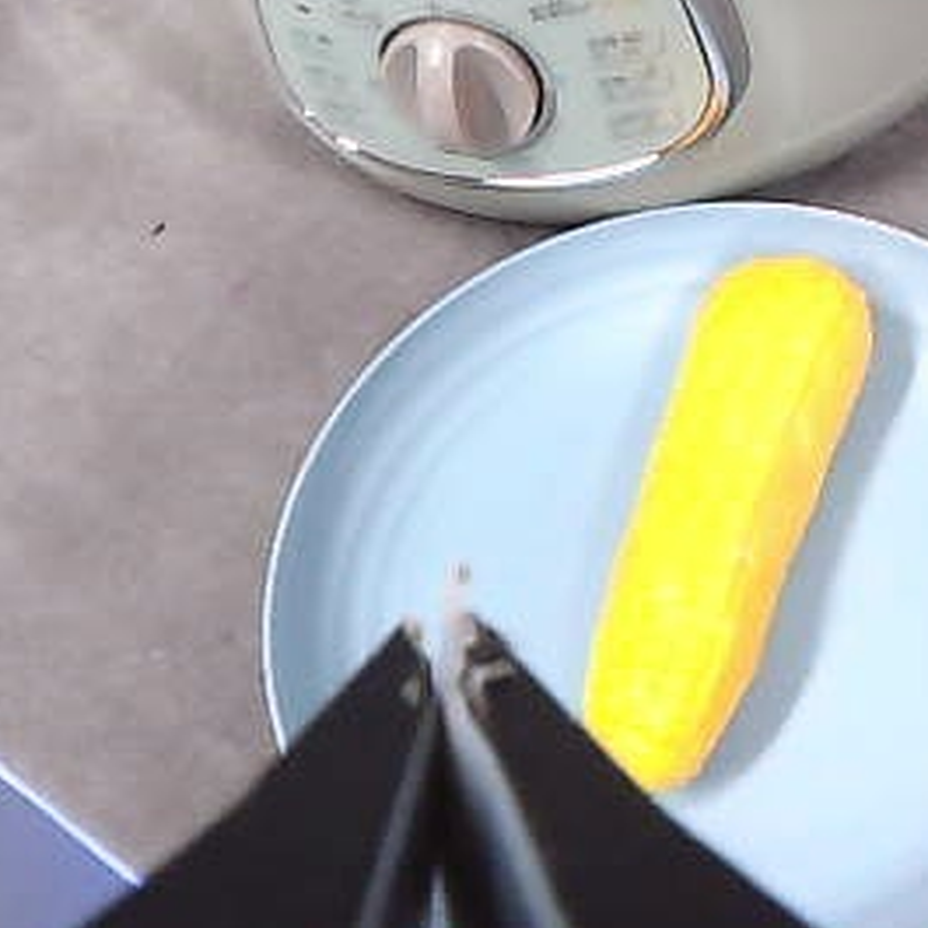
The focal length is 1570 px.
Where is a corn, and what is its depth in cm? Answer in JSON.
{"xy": [779, 341], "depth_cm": 36.0}
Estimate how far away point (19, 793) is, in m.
0.40
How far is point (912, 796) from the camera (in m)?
0.33
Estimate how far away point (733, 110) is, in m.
0.38
